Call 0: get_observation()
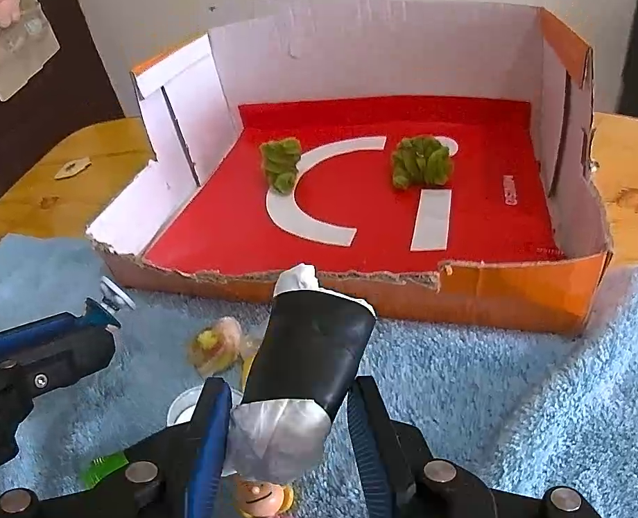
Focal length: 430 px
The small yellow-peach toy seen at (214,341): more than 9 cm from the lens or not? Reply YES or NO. YES
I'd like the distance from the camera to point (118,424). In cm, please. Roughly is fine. 19 cm
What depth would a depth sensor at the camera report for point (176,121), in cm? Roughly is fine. 30 cm
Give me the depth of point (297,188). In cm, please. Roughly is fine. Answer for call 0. 30 cm
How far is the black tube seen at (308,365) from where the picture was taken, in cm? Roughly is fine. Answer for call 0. 11 cm
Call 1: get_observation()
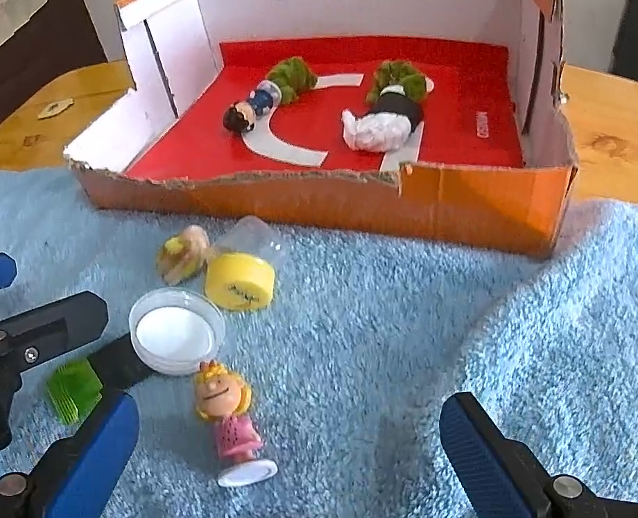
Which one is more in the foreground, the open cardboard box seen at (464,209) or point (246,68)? the open cardboard box seen at (464,209)
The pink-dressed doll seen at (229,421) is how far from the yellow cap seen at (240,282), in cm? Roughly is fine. 6 cm
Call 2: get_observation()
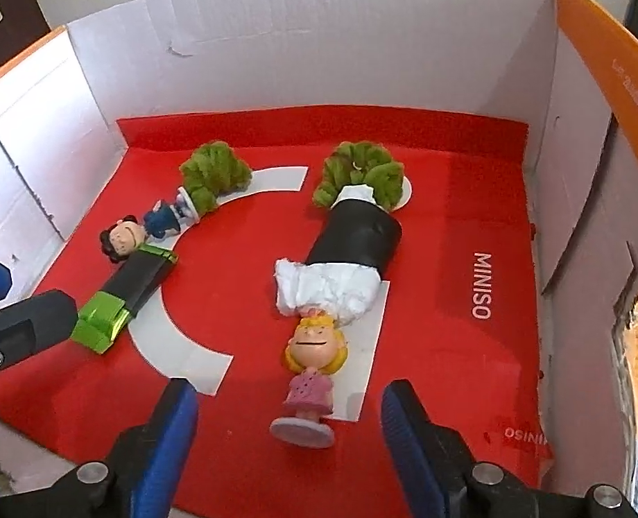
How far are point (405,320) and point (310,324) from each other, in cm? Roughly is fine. 4 cm
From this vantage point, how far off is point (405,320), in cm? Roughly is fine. 16 cm
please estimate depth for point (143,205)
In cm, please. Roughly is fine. 24 cm
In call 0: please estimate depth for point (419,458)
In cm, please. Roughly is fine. 8 cm
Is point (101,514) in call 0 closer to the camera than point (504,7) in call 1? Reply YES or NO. YES
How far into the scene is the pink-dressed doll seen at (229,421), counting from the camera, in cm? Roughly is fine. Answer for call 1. 14 cm
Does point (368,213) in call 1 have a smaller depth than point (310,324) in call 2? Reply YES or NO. NO
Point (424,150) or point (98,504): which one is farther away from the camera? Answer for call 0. point (424,150)
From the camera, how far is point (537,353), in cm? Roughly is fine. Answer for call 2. 14 cm
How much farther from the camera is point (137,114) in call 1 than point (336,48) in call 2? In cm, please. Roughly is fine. 9 cm
